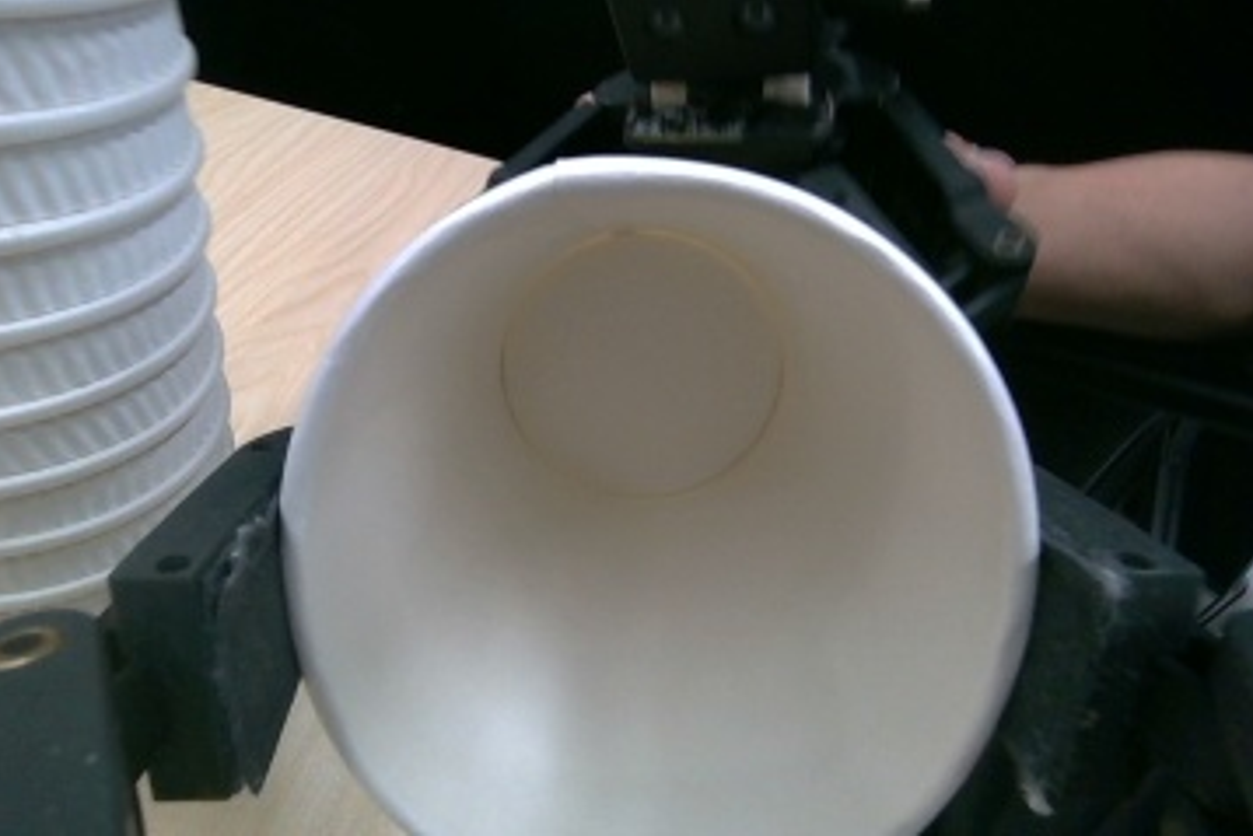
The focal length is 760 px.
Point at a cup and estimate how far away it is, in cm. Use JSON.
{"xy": [656, 505], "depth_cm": 12.6}
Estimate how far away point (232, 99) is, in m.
0.542
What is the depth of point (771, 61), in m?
0.167
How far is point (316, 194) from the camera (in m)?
0.446
